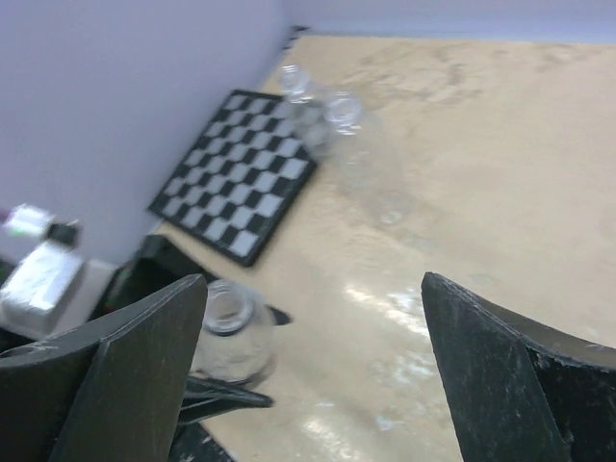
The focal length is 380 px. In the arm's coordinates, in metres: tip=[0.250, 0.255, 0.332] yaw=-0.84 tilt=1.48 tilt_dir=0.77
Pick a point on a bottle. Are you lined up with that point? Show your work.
Bottle: pixel (369, 166)
Where the gripper would land, going straight down: (452, 408)
Offset right in the picture ≈ -0.019 m
Offset up in the picture ≈ 0.220 m
Picture right, in the arm's axes = (cos(yaw), sin(yaw)) = (cos(-0.84), sin(-0.84)) = (0.667, -0.745)
Picture up, in the arm's axes = (-sin(yaw), cos(yaw)) = (0.745, 0.667)
Move = offset right × picture right + offset up × picture up = -0.019 × (0.667, -0.745) + 0.220 × (0.745, 0.667) = (0.151, 0.161) m
Goal = tip + move = (0.250, 0.255) + (0.151, 0.161) = (0.401, 0.416) m
Distance to move = √(0.151² + 0.161²) = 0.221 m
Lined up (within 0.02 m)? 0.221 ≥ 0.02, so no
